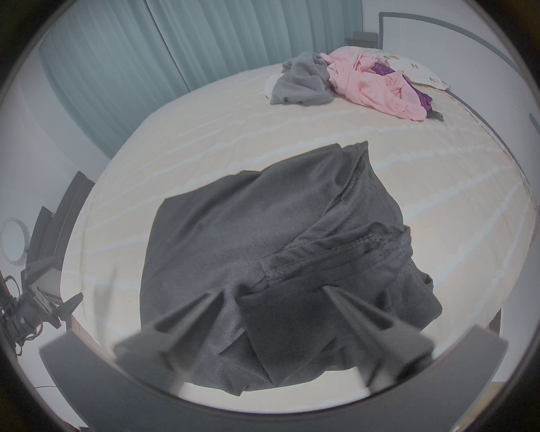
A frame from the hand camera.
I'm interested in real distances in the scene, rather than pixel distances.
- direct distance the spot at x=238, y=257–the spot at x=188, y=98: 1056 mm
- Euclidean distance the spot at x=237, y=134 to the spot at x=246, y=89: 359 mm
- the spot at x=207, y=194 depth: 163 mm
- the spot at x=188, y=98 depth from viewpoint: 674 mm
